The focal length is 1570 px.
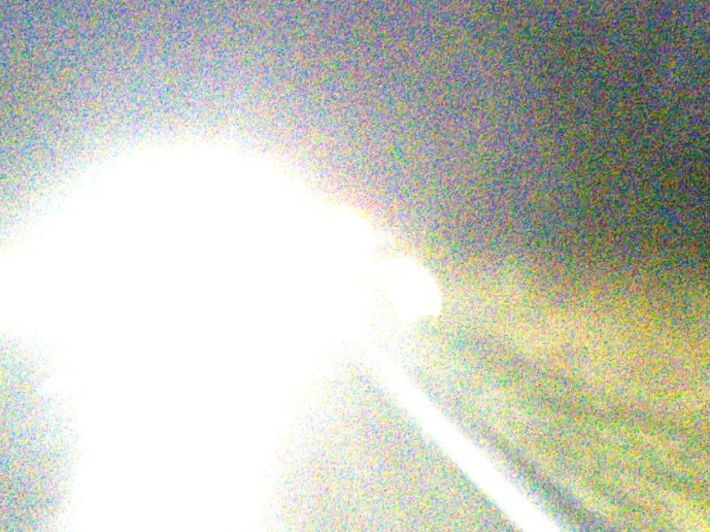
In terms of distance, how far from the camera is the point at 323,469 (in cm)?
1033

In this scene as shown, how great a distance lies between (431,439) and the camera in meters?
12.3

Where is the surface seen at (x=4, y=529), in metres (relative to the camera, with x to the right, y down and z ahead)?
(-1.86, 1.33, 8.26)

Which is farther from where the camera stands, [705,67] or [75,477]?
[705,67]

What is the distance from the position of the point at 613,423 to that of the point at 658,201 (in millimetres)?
7546

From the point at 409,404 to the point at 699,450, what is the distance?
3.78 meters

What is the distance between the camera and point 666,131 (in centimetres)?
1962

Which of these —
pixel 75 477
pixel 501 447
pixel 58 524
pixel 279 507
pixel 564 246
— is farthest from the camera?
pixel 564 246

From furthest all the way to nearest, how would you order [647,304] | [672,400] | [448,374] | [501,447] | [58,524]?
[647,304] → [448,374] → [672,400] → [501,447] → [58,524]

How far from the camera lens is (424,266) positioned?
28886 mm

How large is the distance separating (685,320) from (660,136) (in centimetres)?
244

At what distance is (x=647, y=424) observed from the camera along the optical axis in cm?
1372

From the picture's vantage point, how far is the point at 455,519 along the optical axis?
28.6 feet

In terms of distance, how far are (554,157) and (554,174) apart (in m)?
0.30

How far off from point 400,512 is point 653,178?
11966 mm

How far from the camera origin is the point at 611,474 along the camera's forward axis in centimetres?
1049

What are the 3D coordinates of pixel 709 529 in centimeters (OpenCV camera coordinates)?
(188, 133, 843)

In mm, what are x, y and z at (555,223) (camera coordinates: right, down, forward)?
(3522, -716, 27848)

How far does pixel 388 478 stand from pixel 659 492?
5.78 ft

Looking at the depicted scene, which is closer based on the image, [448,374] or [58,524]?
[58,524]

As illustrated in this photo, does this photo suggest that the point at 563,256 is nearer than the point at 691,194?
No

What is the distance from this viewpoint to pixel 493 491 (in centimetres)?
1004

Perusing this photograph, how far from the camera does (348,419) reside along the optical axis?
13547 millimetres
